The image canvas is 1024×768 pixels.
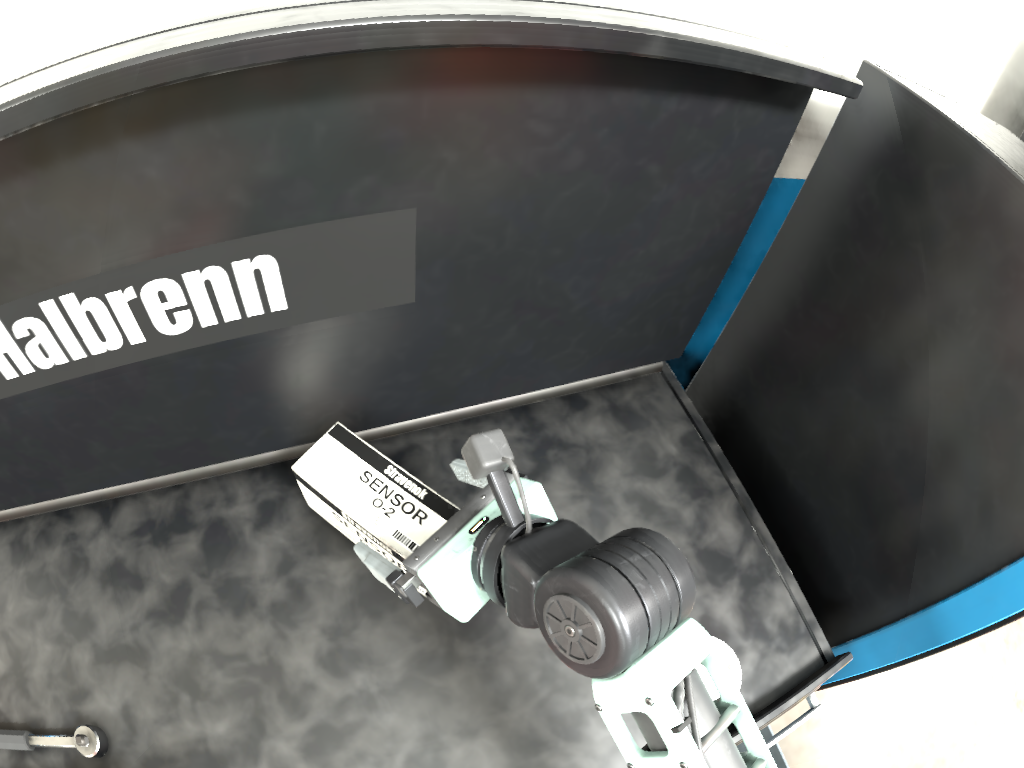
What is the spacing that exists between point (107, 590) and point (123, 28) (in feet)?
1.831

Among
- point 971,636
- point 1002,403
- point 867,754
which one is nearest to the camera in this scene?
point 1002,403

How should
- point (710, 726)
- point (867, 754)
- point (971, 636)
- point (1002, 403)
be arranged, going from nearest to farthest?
point (710, 726), point (1002, 403), point (971, 636), point (867, 754)

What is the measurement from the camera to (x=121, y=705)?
14.68 inches

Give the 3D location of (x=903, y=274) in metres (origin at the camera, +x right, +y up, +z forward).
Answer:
(0.423, 0.118, 0.457)

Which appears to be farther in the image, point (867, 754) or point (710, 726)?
point (867, 754)

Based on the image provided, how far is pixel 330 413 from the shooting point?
1.767 feet

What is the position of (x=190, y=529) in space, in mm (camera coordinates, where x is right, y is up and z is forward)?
(-364, -165, 510)

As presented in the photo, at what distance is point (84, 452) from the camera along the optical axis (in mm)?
427

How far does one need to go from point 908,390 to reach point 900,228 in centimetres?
17.9

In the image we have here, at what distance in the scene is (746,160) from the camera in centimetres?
45.7

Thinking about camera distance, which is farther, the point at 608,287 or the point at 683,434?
the point at 683,434

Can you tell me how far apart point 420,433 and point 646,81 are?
45.8 centimetres

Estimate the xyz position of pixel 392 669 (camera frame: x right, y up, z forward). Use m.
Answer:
(-0.118, -0.281, 0.462)

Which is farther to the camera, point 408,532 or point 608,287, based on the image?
point 608,287

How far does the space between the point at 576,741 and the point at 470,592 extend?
0.794 feet

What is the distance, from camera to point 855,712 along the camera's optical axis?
130.5 centimetres

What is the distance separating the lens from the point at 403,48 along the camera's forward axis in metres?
0.237

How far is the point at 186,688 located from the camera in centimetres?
40.5

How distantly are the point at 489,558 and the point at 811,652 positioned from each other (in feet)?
1.527

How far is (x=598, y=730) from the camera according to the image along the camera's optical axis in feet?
1.466

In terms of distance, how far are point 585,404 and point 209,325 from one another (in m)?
0.469

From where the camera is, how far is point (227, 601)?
1.546 ft
